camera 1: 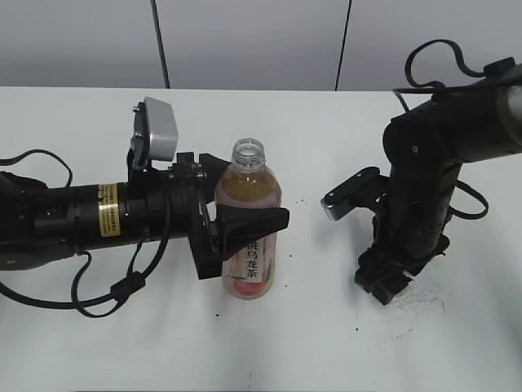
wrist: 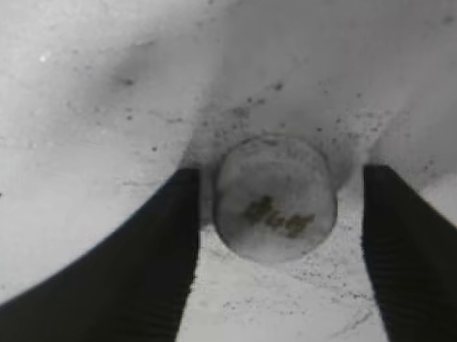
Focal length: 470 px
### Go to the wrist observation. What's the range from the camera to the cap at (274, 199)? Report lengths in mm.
The depth is 104 mm.

